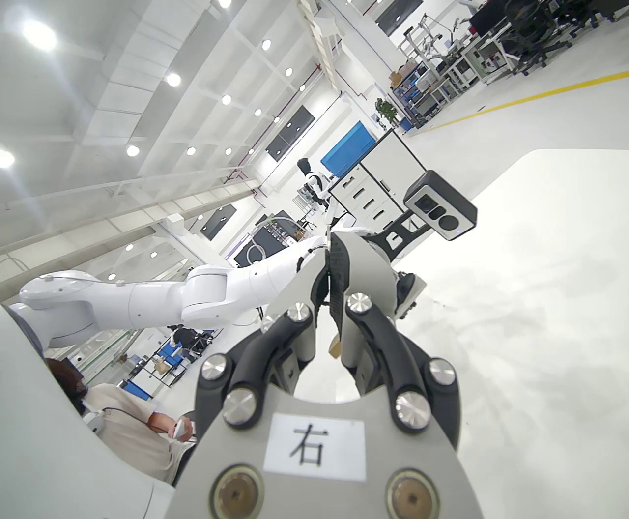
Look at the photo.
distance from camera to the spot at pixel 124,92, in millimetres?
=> 2872mm
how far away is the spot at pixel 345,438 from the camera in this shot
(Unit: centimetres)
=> 5.8cm
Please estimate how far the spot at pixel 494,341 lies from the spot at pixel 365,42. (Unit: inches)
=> 264.3in
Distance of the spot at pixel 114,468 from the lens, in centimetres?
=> 29.3cm
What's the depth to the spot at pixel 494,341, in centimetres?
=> 27.1cm
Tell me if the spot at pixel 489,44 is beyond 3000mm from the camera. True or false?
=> True
